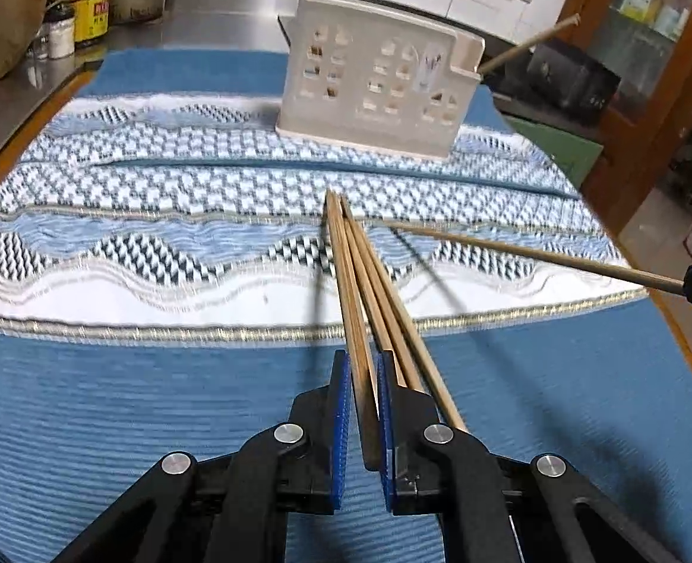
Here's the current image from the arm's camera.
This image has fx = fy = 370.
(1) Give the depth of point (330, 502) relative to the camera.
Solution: 6.7 centimeters
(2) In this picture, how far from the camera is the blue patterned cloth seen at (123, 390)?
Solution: 16.0 centimeters
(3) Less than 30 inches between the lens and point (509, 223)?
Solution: yep
